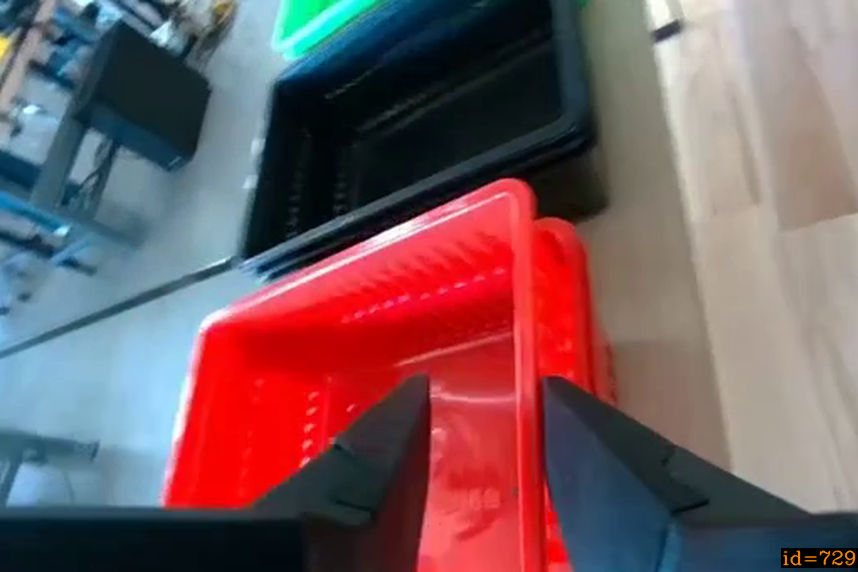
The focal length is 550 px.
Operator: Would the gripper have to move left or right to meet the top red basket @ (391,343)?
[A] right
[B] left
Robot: B
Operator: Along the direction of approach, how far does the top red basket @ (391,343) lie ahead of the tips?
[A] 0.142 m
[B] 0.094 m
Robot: B
